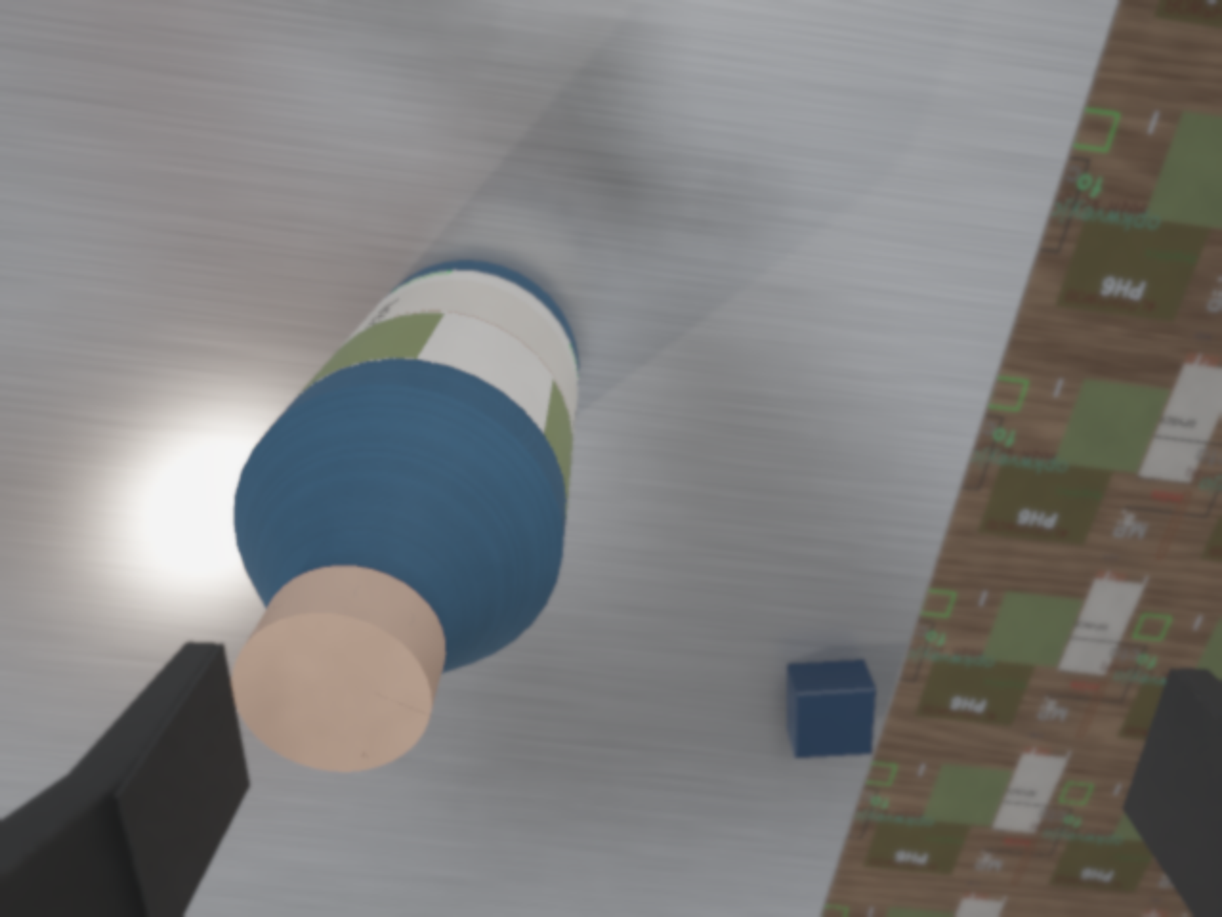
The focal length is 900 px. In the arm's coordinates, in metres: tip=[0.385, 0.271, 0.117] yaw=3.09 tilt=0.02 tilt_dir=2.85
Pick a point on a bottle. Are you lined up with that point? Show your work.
Bottle: at (405, 512)
Where the gripper would land: (639, 312)
Gap right in the picture ≈ -0.045 m
Gap up in the picture ≈ 0.000 m
Picture right, in the arm's axes = (cos(yaw), sin(yaw)) = (cos(3.09), sin(3.09)) = (-0.999, 0.052)
Picture up, in the arm's axes = (-sin(yaw), cos(yaw)) = (-0.052, -0.999)
Move = gap right * picture right + gap up * picture up = -0.045 * (-0.999, 0.052) + 0.000 * (-0.052, -0.999) = (0.045, -0.002) m
Goal = tip + move = (0.385, 0.271) + (0.045, -0.002) = (0.430, 0.269) m
Distance to move = sqrt(0.045^2 + (-0.002)^2) = 0.045 m
Lined up (within 0.02 m)? 0.045 >= 0.02, so no
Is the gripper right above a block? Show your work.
Block: at (829, 707)
Where the gripper would land: (639, 312)
Gap right in the picture ≈ 0.070 m
Gap up in the picture ≈ -0.134 m
Picture right, in the arm's axes = (cos(yaw), sin(yaw)) = (cos(3.09), sin(3.09)) = (-0.999, 0.052)
Picture up, in the arm's axes = (-sin(yaw), cos(yaw)) = (-0.052, -0.999)
Move = gap right * picture right + gap up * picture up = 0.070 * (-0.999, 0.052) + (-0.134) * (-0.052, -0.999) = (-0.063, 0.138) m
Goal = tip + move = (0.385, 0.271) + (-0.063, 0.138) = (0.322, 0.409) m
Distance to move = sqrt((-0.063)^2 + 0.138^2) = 0.152 m
Lined up (within 0.02 m)? 0.152 >= 0.02, so no
